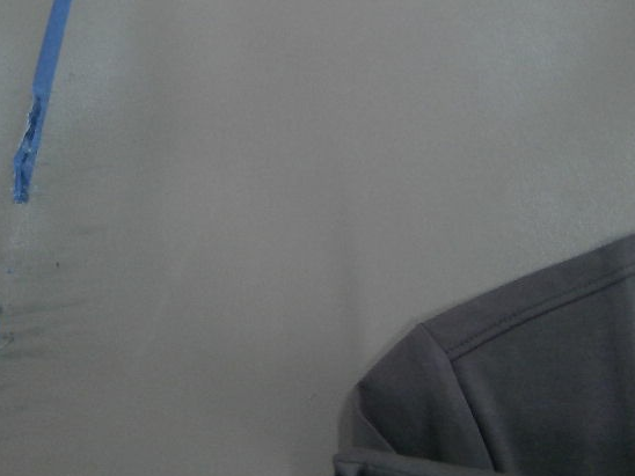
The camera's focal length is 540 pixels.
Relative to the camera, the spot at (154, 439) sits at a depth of 21 cm.
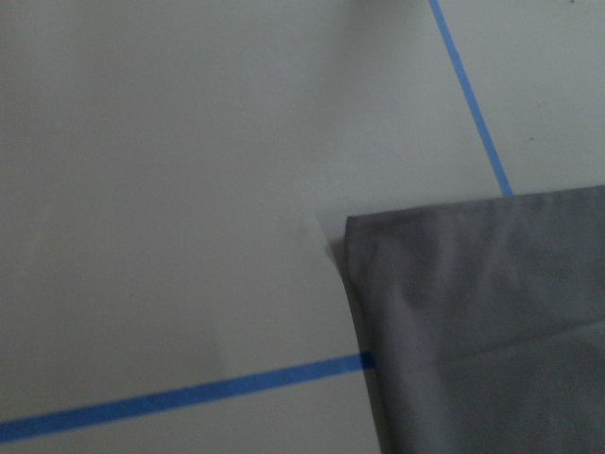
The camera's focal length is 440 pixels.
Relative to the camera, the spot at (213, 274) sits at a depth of 26 cm.
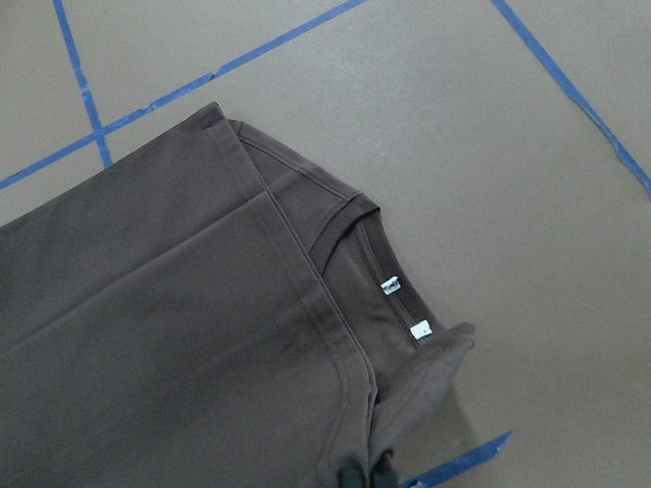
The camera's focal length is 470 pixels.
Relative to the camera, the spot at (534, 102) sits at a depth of 39 cm.
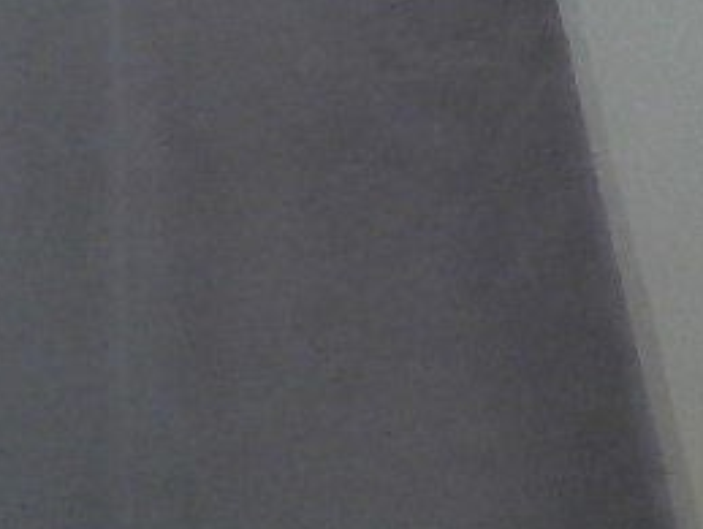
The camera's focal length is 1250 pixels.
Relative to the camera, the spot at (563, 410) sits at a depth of 28 cm.
